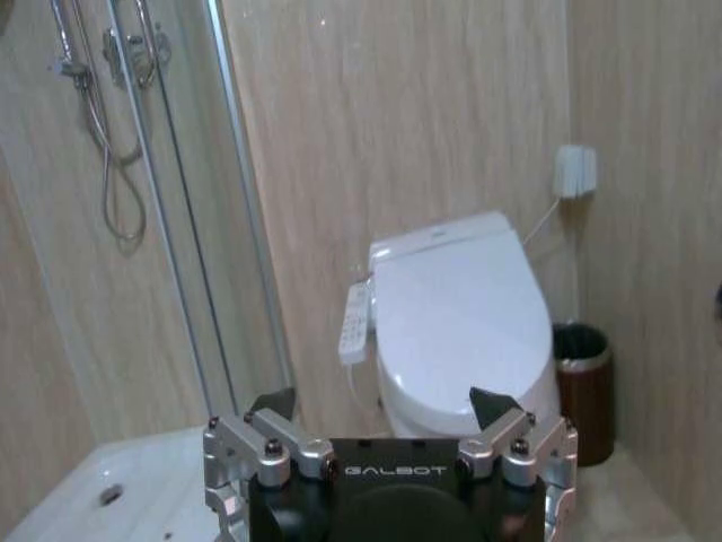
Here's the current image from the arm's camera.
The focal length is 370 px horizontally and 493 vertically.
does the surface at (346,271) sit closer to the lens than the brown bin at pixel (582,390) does no
